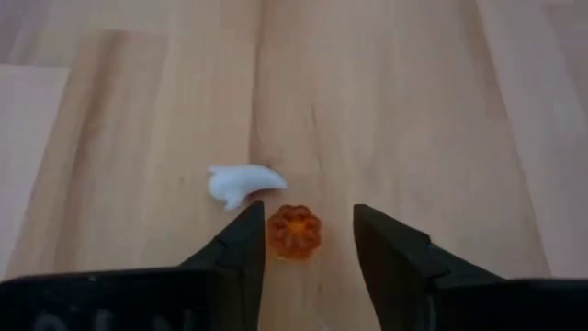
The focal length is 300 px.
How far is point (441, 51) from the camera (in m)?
0.175
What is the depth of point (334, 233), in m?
0.135
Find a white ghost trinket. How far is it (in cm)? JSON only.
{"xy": [241, 184], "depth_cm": 12.9}
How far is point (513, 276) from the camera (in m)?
0.135
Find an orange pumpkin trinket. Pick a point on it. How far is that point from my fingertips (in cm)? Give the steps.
Where the fingertips would meet: pixel (323, 220), depth: about 11.0 cm
Orange pumpkin trinket: pixel (294, 233), depth: about 12.6 cm
Forward = object depth - fingertip depth = 12.6 - 11.0 = 1.6 cm
Right of the fingertips: about -1.1 cm
Down from the fingertips: about 0.8 cm
Total distance = sqrt(forward^2 + right^2 + down^2) = sqrt(1.6^2 + (-1.1)^2 + 0.8^2) = 2.1 cm
